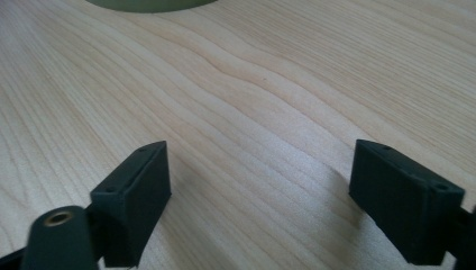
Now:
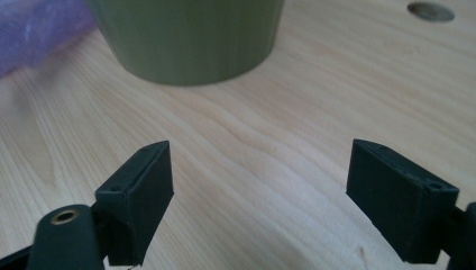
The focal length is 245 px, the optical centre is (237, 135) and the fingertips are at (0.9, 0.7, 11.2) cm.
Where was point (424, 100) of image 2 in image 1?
[451, 18]
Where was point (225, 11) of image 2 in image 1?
out of view
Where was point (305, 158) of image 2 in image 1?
[303, 88]
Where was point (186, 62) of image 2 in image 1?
out of view
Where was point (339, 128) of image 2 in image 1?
[344, 53]
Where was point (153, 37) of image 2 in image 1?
out of view
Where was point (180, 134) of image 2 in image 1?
[146, 67]
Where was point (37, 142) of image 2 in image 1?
out of view
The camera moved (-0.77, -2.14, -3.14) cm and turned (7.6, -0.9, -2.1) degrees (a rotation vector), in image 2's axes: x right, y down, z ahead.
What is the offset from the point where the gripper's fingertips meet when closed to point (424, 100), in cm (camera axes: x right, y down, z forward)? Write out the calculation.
Same point in image 1: (451, 18)
Lens distortion: small
Corrected for the turn = (451, 18) rotated by (-7.6, 0.9, 2.1) degrees = (450, 62)
Shift in y = 62 - 100 = -38 px
Pixels from centre = 62 - 135 = -73 px
Depth = (focal length × move down - pixels from centre × move ahead) / shift = (245 × (-2.14) - (-73) × (-3.14)) / (-38) = (-524.3 - 229.22) / (-38) = -753.52 / (-38) = 19.8 cm
Right of the camera ≈ 15.3 cm
Down from the camera ≈ -2.8 cm
From the fingertips = (right, down, depth) - fingertips = (15.3, -2.8, 19.8) - (0.9, 0.7, 11.2) = (14.4, -3.5, 8.6) cm
If I closed now, would that point be between the fingertips? no
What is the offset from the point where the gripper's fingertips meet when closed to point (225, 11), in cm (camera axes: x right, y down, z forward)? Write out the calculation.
Same point in image 1: out of view, so can't triangulate
Estimated depth ≈ 16.1 cm
Right of the camera = (x - centre x) × depth / focal length = (225 - 237) × 16.1 / 245 = -0.8 cm
Down from the camera = (y - centre y) × depth / focal length = (11 - 135) × 16.1 / 245 = -8.1 cm
From the fingertips = (right, down, depth) - fingertips = (-0.8, -8.1, 16.1) - (0.9, 0.7, 11.2) = (-1.7, -8.8, 4.9) cm
If I closed now, would that point be between the fingertips? no
